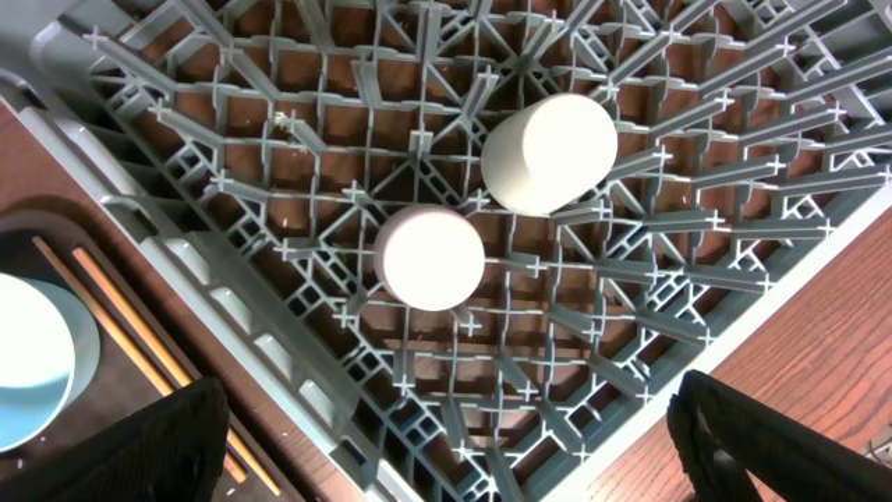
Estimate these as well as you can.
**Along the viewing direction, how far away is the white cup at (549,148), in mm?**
around 258 mm

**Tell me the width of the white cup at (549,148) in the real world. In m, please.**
around 0.060 m

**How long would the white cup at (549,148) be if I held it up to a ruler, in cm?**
around 9.1 cm

